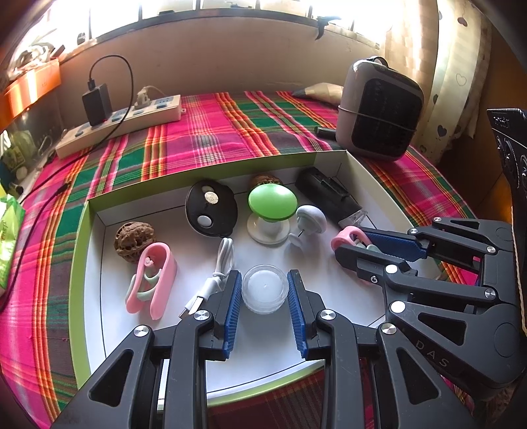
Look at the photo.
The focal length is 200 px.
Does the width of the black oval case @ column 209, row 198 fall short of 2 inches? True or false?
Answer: true
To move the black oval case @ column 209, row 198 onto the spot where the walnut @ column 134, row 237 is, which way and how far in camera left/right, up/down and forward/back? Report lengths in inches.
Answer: 1.8 inches left; 1.0 inches down; 0.9 inches back
